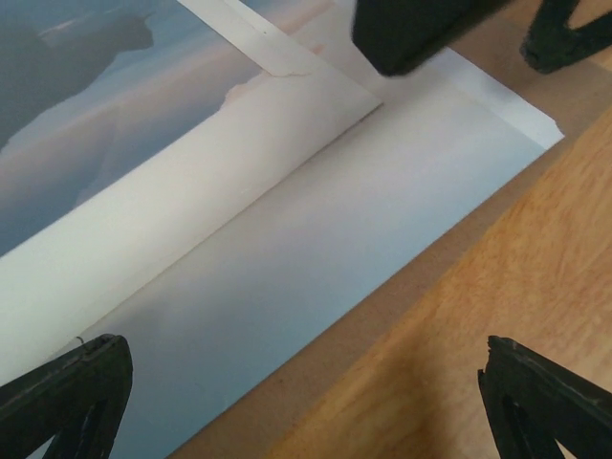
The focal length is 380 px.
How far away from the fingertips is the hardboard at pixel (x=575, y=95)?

Approx. 166 mm.

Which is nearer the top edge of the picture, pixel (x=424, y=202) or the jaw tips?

Pixel (x=424, y=202).

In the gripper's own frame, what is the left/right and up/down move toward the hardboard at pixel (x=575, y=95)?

Right: 118 mm; up: 53 mm.

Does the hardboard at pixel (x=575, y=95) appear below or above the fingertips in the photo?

Above.

